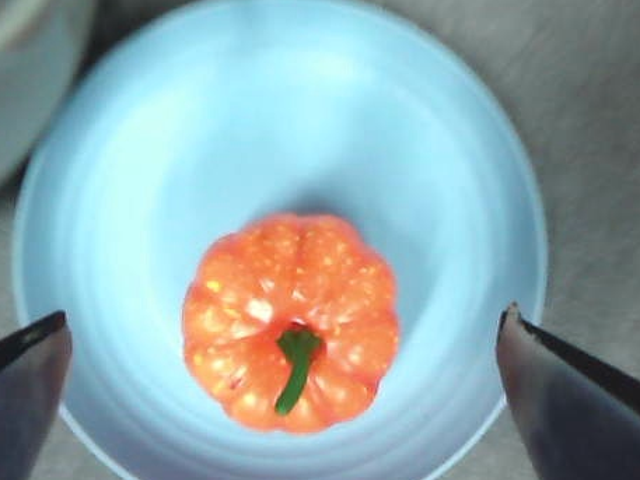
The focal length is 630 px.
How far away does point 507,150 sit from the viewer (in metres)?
0.25

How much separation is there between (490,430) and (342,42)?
0.17m

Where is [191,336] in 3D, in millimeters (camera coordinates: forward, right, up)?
(210, -43, -32)

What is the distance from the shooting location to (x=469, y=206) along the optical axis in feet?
0.85

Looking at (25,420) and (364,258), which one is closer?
(25,420)

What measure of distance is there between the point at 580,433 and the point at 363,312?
10.4 centimetres

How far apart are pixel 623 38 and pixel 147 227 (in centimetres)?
21.5

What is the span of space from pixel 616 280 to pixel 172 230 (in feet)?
0.60

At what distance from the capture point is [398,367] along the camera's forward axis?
0.26 metres

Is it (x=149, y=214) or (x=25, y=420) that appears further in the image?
(x=149, y=214)

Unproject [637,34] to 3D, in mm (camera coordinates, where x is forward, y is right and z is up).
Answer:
(270, 133, 87)

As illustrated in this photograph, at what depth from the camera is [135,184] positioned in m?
0.26

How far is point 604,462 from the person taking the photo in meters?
0.10

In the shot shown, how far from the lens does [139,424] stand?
25.2 cm

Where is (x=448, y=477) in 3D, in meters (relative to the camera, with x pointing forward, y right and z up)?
(0.263, 0.051, -0.095)

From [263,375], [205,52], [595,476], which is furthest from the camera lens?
[205,52]

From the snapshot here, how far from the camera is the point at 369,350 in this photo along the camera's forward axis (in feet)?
0.69

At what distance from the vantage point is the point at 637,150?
0.880 feet

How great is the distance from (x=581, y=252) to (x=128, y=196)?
0.19 m

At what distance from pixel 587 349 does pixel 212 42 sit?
19.7 centimetres

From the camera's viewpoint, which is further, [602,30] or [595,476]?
[602,30]

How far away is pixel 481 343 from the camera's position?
255 millimetres

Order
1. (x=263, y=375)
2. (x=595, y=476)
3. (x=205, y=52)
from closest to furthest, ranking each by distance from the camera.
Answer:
(x=595, y=476), (x=263, y=375), (x=205, y=52)
